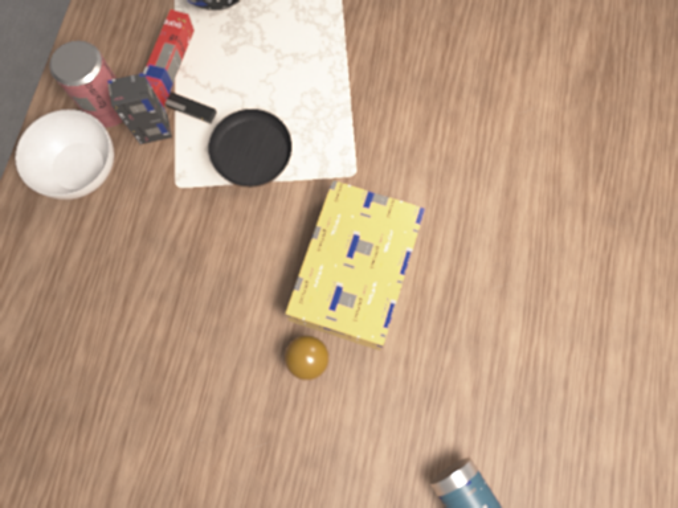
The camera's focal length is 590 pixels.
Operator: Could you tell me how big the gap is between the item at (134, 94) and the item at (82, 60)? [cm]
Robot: About 1.4 cm.
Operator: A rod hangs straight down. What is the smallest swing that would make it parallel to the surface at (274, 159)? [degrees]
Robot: About 90 degrees.
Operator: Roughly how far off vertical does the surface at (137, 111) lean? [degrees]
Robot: About 0 degrees.
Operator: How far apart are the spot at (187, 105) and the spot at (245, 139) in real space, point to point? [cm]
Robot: About 10.0 cm.
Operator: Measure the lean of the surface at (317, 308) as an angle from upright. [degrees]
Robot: About 90 degrees.
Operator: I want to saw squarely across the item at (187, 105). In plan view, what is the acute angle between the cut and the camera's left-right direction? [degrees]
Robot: About 68 degrees.
